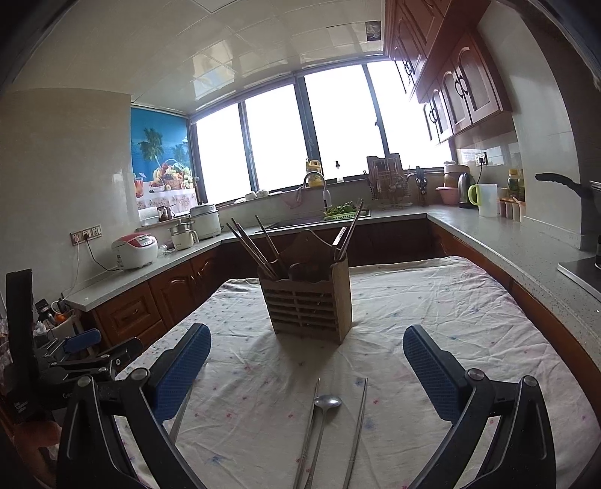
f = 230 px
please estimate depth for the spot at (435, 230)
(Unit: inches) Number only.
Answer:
42.2
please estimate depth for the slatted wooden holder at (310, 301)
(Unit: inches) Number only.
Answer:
14.7
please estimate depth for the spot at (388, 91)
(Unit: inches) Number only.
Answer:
64.7
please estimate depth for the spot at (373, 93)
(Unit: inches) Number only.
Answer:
66.0
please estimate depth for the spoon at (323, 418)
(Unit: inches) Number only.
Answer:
9.0
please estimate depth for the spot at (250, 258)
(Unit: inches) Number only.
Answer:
64.0
